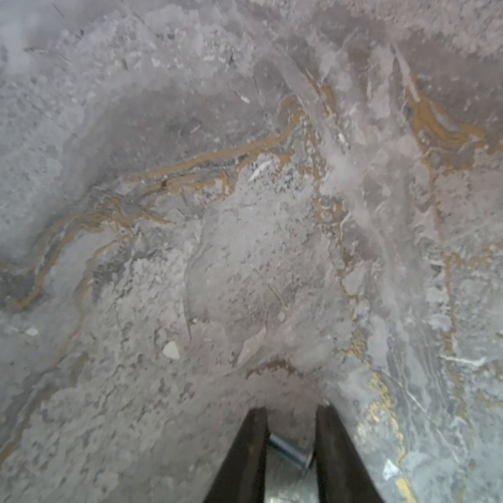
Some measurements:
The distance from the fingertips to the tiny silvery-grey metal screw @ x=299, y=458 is 0.012 meters.
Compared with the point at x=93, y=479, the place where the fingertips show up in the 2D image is higher.
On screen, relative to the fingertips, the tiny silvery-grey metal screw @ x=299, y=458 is lower.
